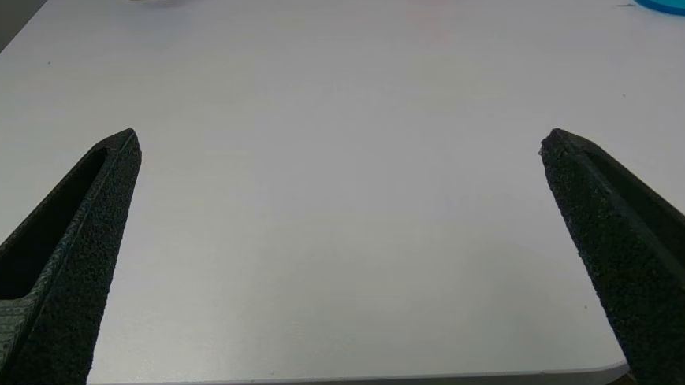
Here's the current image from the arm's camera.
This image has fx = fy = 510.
Please tell me the depth of the point at x=169, y=251 as seen from the camera. I need it in centimeters. Format: JSON
Answer: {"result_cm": 26.6}
Point to the worktop. Format: JSON
Answer: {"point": [314, 153]}
